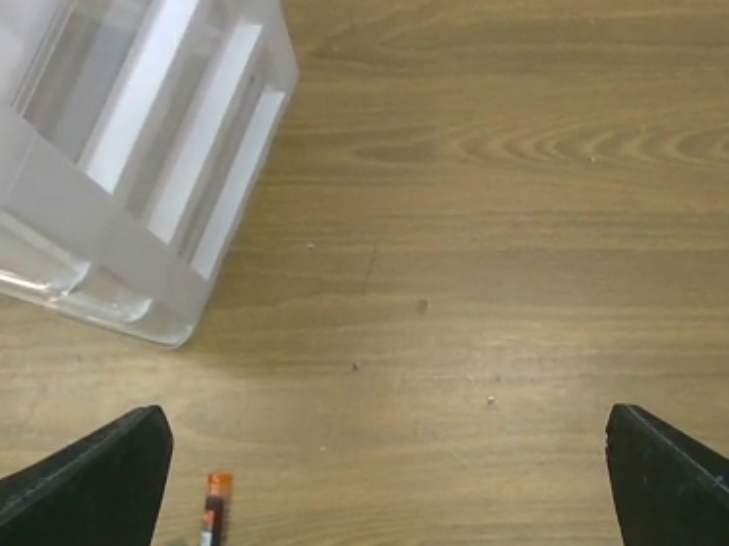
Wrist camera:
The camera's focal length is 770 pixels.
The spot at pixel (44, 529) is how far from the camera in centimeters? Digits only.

10.2

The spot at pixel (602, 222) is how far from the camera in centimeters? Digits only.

40.6

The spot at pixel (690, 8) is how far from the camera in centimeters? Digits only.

43.3

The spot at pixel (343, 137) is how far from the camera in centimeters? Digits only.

42.5

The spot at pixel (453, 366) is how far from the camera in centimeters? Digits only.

39.3

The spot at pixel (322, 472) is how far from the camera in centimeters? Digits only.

38.4

